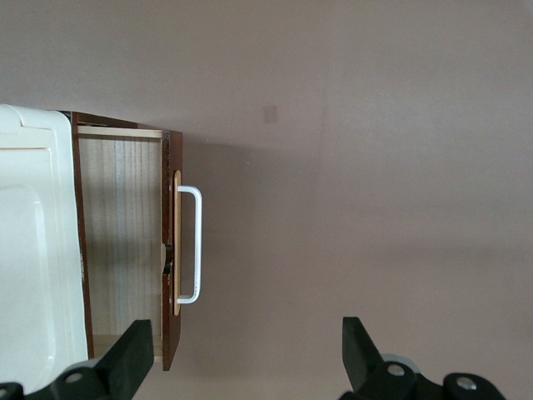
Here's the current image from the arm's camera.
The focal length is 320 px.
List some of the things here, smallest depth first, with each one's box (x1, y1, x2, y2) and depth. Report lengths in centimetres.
1. white plastic tray: [0, 105, 87, 392]; 32.2 cm
2. brown wooden drawer: [65, 112, 182, 370]; 43.9 cm

